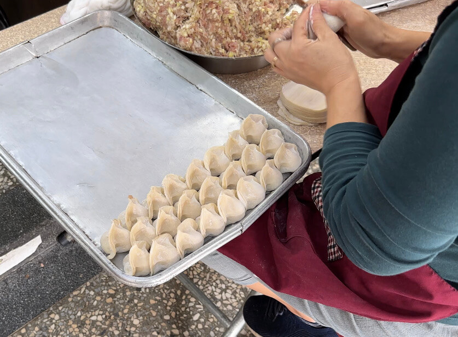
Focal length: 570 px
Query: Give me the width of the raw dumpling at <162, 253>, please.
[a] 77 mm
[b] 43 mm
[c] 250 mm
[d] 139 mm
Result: b
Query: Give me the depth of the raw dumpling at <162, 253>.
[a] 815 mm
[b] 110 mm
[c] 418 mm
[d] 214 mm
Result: a
